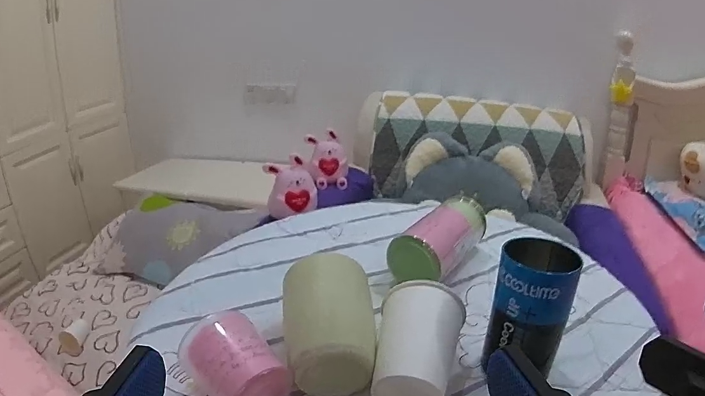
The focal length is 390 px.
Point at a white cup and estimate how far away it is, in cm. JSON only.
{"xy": [422, 315], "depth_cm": 28.0}
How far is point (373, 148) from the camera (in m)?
1.20
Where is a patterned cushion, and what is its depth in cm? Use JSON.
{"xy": [549, 134], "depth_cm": 99.1}
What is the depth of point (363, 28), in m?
1.23
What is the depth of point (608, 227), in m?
0.79
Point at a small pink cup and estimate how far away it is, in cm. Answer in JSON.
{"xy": [224, 352], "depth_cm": 26.1}
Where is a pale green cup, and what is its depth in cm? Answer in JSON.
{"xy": [326, 295], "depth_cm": 30.1}
